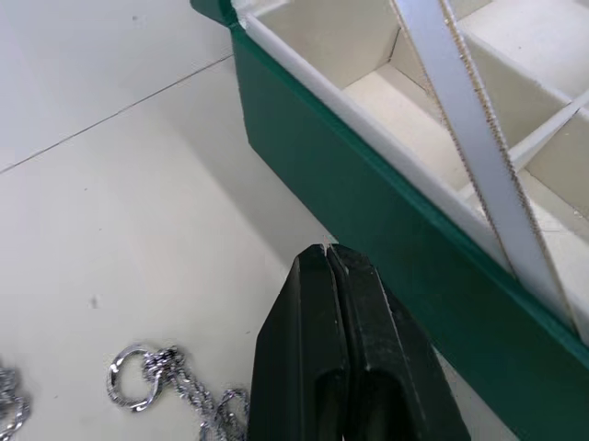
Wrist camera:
Prompt: does the surface at (x=14, y=284) sit closer to the lens than the surface at (x=522, y=23) does
Answer yes or no.
Response: yes

Prompt: Tell me if the surface at (x=127, y=346) is beyond 17 cm from the camera. Answer yes or no.
Response: no

Prompt: For this image, determine the depth of the surface at (x=155, y=313). Give it in cm. Just the number.
Response: 14.1

